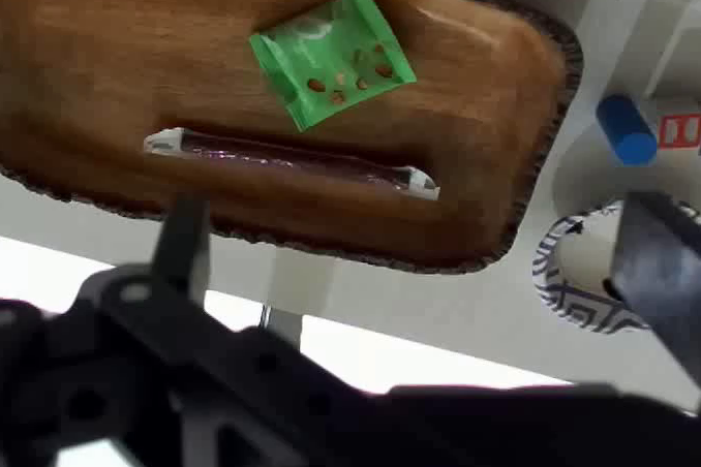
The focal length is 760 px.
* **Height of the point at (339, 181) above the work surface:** 2.7 cm.
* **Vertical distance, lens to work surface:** 56.5 cm.
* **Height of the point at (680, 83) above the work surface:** 0.0 cm.
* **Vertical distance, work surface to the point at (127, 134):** 2.2 cm.
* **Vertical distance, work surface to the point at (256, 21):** 1.6 cm.
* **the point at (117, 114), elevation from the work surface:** 2.0 cm.
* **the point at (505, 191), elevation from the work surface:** 4.1 cm.
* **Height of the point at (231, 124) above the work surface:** 1.9 cm.
